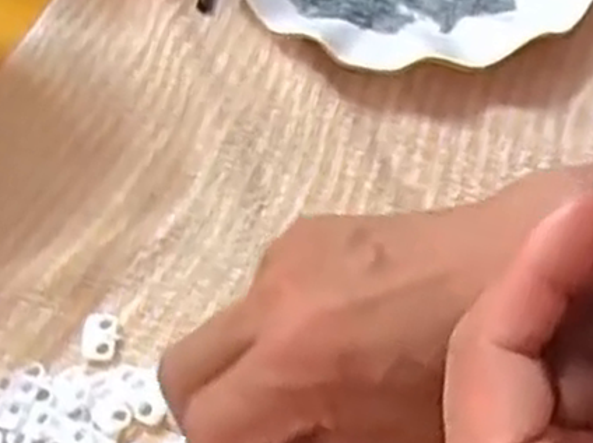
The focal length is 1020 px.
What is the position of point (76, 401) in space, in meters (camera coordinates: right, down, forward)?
(-0.078, 0.064, 0.363)

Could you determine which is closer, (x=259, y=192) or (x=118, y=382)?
(x=118, y=382)

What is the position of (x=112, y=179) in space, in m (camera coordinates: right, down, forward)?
(-0.078, -0.018, 0.433)

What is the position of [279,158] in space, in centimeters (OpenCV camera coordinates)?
(-0.7, -2.7, 43.4)

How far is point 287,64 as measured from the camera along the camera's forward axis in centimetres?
45.9

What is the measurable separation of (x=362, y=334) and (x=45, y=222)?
0.590ft

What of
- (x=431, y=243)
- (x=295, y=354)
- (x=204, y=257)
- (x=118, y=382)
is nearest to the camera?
(x=295, y=354)

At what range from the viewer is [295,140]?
1.436 ft

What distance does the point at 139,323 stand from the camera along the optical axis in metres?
0.388

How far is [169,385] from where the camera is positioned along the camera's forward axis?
32.0 cm

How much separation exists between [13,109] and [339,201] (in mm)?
153

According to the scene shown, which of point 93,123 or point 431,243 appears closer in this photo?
point 431,243

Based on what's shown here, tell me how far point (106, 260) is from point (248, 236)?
5.7 cm

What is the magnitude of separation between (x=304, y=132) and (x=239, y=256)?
0.220ft

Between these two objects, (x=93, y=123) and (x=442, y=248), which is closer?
(x=442, y=248)

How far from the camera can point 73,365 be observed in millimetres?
373

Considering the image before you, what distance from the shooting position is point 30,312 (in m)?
0.387

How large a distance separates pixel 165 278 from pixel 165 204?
0.117 ft

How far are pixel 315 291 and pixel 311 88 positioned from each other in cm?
17.1

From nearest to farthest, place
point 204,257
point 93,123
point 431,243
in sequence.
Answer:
point 431,243 < point 204,257 < point 93,123

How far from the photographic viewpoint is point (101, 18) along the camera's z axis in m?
0.478

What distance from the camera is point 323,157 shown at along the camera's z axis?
430 mm

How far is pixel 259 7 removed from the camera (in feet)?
1.524
